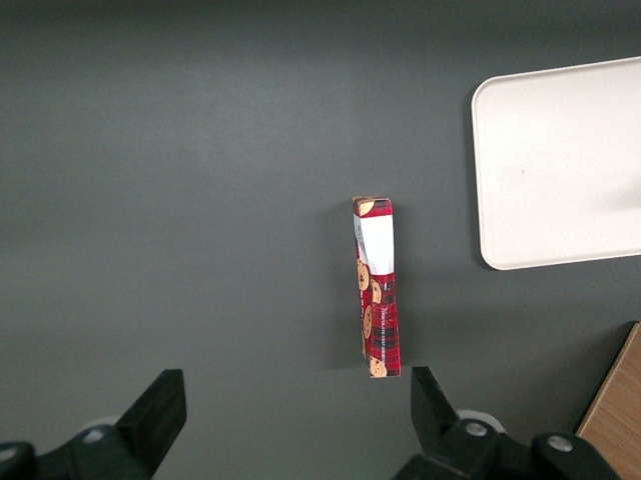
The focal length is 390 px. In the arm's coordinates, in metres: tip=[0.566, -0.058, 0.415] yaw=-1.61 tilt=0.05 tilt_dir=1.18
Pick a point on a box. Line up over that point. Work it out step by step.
Box: pixel (376, 288)
Where the gripper would land: (326, 239)
Offset right in the image ≈ 0.065 m
Offset up in the image ≈ -0.052 m
Image right, in the arm's axes = (cos(yaw), sin(yaw)) = (cos(-1.61), sin(-1.61)) = (-0.039, -0.999)
Image up, in the arm's axes = (-sin(yaw), cos(yaw)) = (0.999, -0.039)
Move = offset right × image right + offset up × image up = 0.065 × (-0.039, -0.999) + (-0.052) × (0.999, -0.039) = (-0.054, -0.063) m
Target = tip + move = (0.566, -0.058) + (-0.054, -0.063) = (0.512, -0.121) m
Length of the move = √((-0.054)² + (-0.063)²) = 0.083 m
Lined up before the move (within 0.02 m)? 0.083 ≥ 0.02, so no
